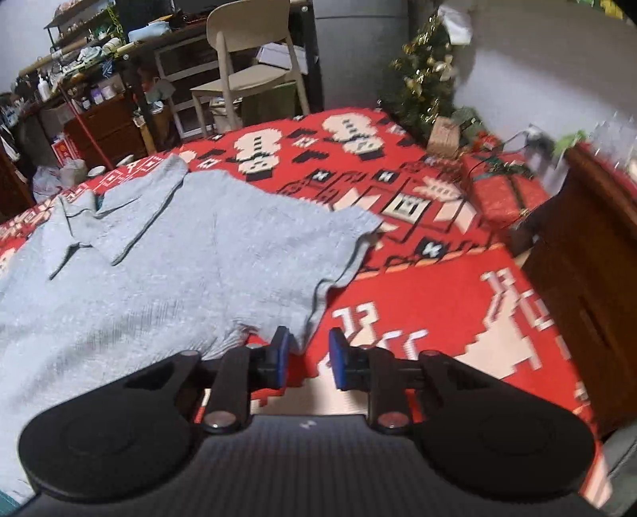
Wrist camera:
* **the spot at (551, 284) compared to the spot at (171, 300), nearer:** the spot at (171, 300)
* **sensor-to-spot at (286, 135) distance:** 38 cm
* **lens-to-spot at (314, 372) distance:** 17 cm
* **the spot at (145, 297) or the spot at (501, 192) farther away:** the spot at (501, 192)
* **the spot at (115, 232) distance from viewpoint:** 27 cm
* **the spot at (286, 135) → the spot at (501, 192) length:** 63 cm
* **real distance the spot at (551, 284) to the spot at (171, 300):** 70 cm
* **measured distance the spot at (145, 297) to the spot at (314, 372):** 15 cm
